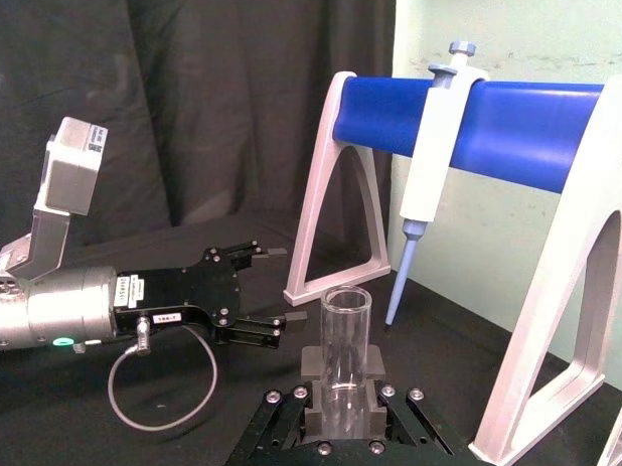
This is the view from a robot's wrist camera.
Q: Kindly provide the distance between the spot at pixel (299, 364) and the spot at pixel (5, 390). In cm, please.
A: They're about 28.3 cm apart.
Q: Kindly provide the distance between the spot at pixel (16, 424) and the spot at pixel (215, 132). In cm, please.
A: They're about 52.5 cm apart.
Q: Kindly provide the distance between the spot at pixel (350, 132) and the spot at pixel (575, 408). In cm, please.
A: They're about 33.8 cm apart.
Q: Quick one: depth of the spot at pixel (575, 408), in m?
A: About 0.353 m.
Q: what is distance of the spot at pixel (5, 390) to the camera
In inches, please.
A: Somewhere near 14.8 in.
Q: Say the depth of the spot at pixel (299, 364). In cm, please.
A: Looks like 41.2 cm.
